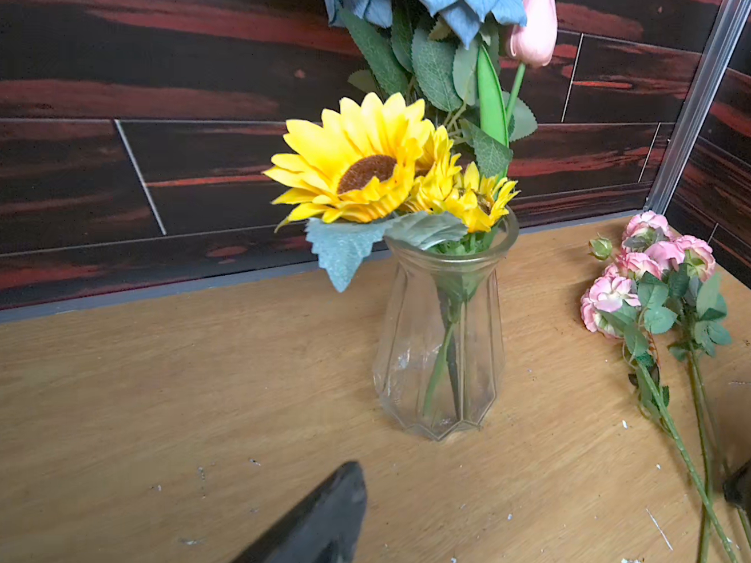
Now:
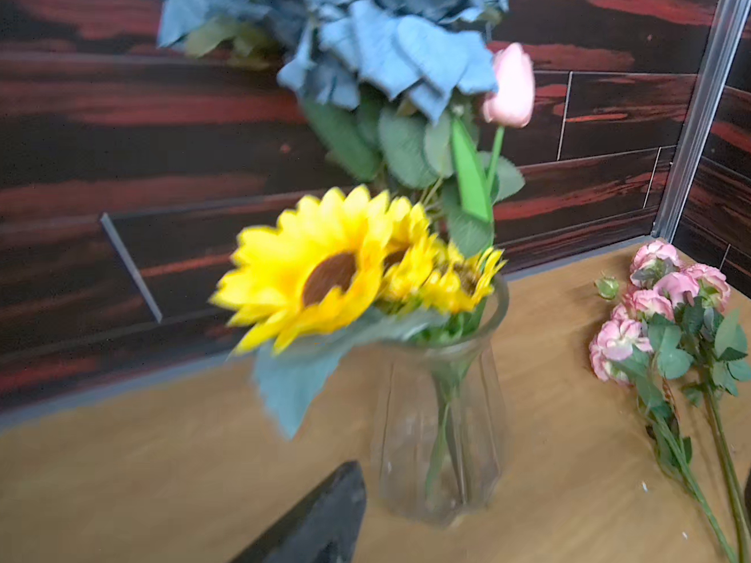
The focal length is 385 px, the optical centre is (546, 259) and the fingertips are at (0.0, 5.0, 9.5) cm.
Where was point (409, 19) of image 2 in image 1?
out of view
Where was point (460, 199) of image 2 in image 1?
[481, 127]
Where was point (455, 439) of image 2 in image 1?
[457, 360]
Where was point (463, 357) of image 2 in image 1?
[475, 273]
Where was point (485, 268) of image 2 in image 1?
[499, 195]
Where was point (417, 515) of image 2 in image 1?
[415, 428]
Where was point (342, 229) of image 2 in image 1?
[378, 133]
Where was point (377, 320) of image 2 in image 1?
[404, 221]
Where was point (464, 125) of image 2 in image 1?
[490, 57]
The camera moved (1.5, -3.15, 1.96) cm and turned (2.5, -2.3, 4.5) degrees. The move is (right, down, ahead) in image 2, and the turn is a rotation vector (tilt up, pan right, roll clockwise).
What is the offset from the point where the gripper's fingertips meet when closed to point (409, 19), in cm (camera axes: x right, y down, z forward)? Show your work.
In image 1: out of view, so can't triangulate
Estimated depth ≈ 18.7 cm
Right of the camera ≈ -6.7 cm
Down from the camera ≈ -11.0 cm
Offset = (right, down, depth) − fingertips = (-6.7, -11.0, 18.7) − (0.0, 5.0, 9.5) = (-6.7, -16.0, 9.2) cm
If I closed now, would that point be between the fingertips? no
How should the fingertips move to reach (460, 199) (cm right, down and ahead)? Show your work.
In image 1: (481, 127)
Lens distortion: small, but non-square pixels can throw off triangulation
Estimated depth ≈ 23.9 cm
Right of the camera ≈ -5.4 cm
Down from the camera ≈ -3.5 cm
Offset = (right, down, depth) − fingertips = (-5.4, -3.5, 23.9) − (0.0, 5.0, 9.5) = (-5.4, -8.5, 14.4) cm
If I closed now, would that point be between the fingertips? no
